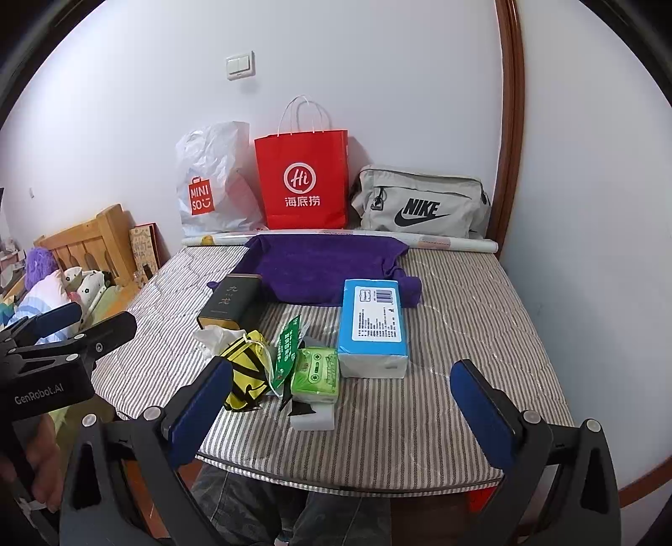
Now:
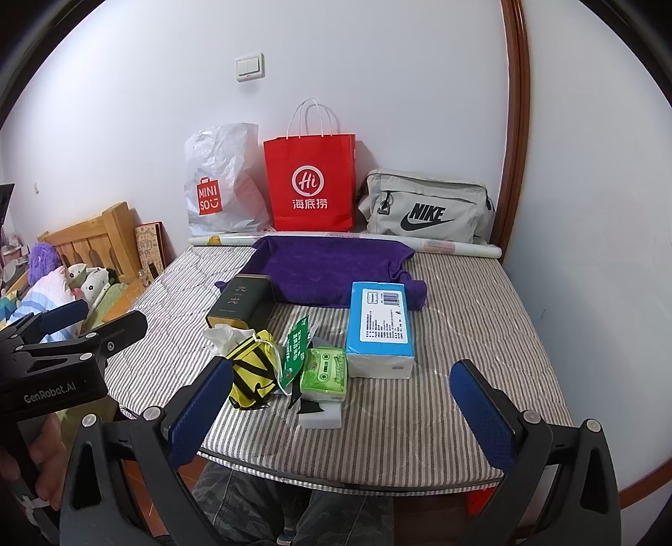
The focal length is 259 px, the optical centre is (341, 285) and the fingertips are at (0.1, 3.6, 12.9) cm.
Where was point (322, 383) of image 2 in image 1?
[313, 384]
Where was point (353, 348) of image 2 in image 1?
[344, 348]
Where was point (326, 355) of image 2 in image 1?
[317, 356]
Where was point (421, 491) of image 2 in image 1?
[418, 492]
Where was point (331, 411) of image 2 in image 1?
[323, 413]
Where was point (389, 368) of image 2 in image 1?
[382, 367]
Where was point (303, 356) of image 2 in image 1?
[294, 356]
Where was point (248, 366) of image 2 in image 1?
[238, 367]
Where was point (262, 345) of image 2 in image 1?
[253, 346]
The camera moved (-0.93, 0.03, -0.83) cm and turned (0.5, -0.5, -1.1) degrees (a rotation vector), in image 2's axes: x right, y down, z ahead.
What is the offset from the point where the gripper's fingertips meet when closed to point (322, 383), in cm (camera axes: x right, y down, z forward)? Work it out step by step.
Match in image 1: (313, 384)
Lens distortion: small
Without the rotation = (313, 384) rotated by (-0.5, 0.5, 1.1) degrees = (313, 386)
Shift in x = 313 - 322 = -9 px, too small to triangulate
Depth by eye ≈ 28.6 cm
Right of the camera ≈ -2.2 cm
Down from the camera ≈ 11.4 cm
Offset = (right, down, depth) - fingertips = (-2.2, 11.4, 28.6) - (0.1, 3.6, 12.9) = (-2.3, 7.8, 15.7) cm
Would closing now pinch that exact spot? no
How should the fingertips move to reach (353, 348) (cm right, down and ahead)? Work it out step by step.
Match in image 1: (344, 348)
Lens distortion: small
Without the rotation = (344, 348) rotated by (-0.5, 0.5, 1.1) degrees = (345, 350)
Shift in x = 345 - 353 = -8 px, too small to triangulate
Depth by eye ≈ 32.5 cm
Right of the camera ≈ 1.5 cm
Down from the camera ≈ 8.1 cm
Offset = (right, down, depth) - fingertips = (1.5, 8.1, 32.5) - (0.1, 3.6, 12.9) = (1.4, 4.5, 19.6) cm
Would closing now pinch that exact spot? no
